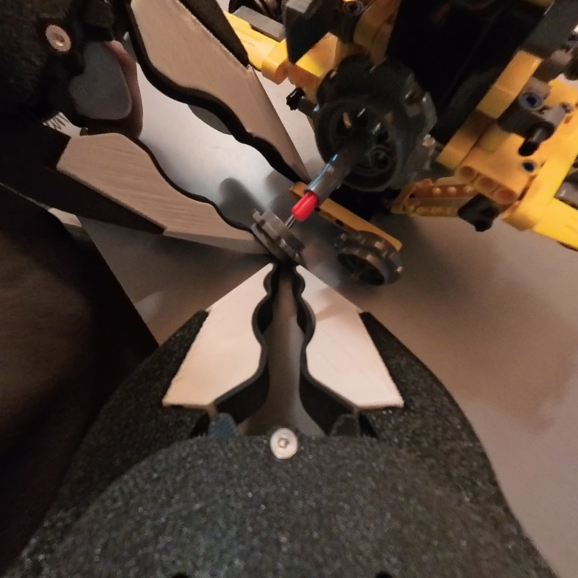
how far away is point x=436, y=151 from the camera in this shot 8.7 centimeters
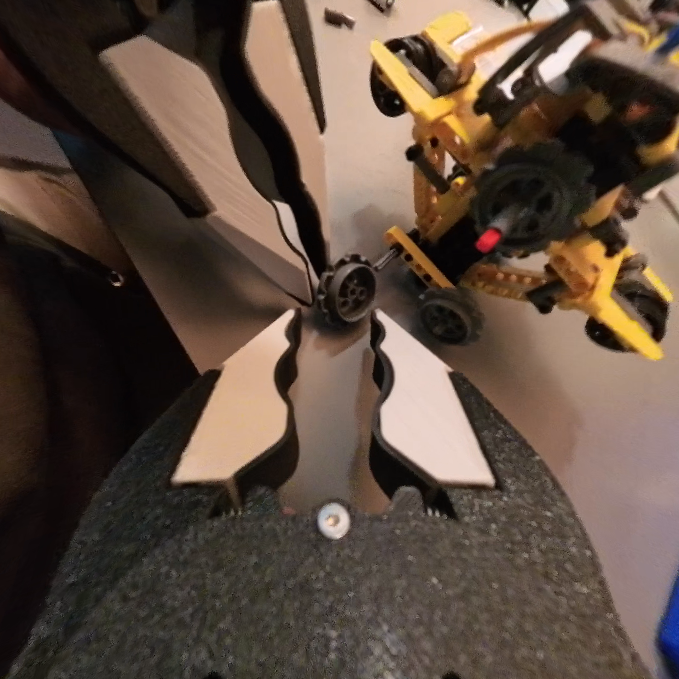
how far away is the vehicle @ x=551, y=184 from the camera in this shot 9.5 centimeters
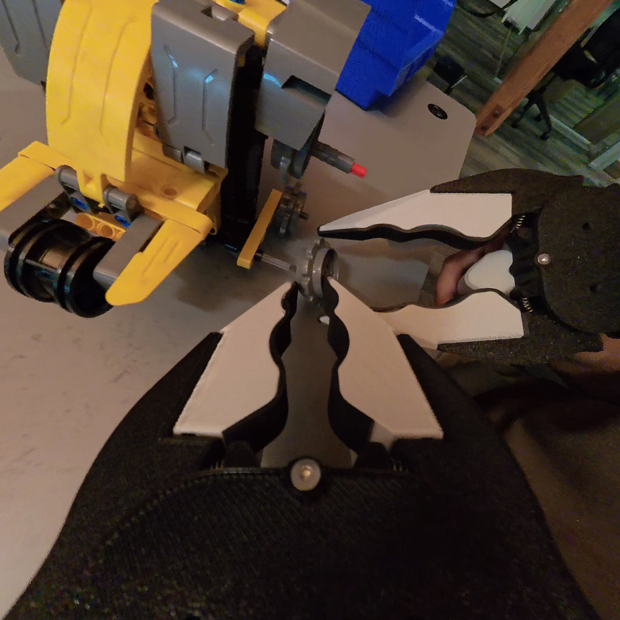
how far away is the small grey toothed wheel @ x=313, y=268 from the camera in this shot 14.1 centimeters
